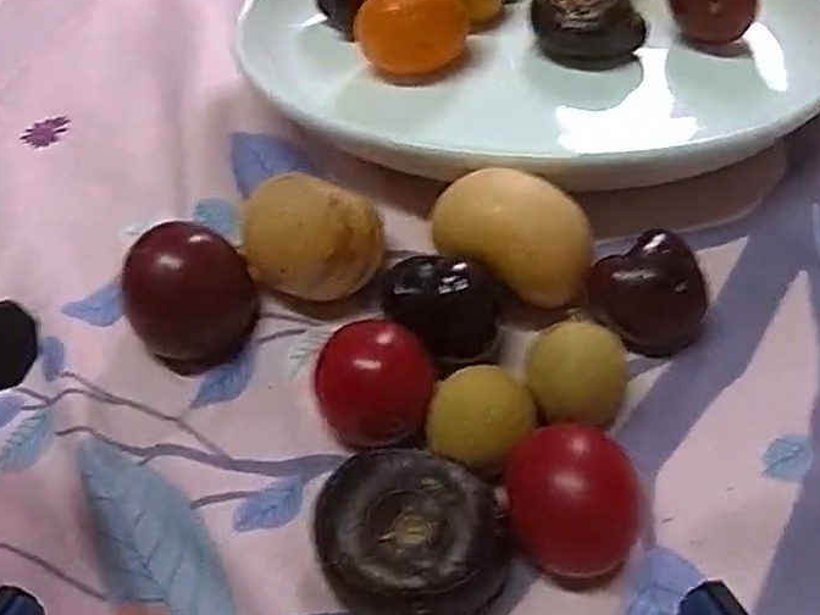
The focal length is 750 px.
Do you know how wide the dark brown round fruit at pixel (189,294) is (cm)? Just the number. 3.6
Please tell me the depth of the dark brown round fruit at pixel (189,294) as seen from the camera. Give it in cm. Just the number. 20.0
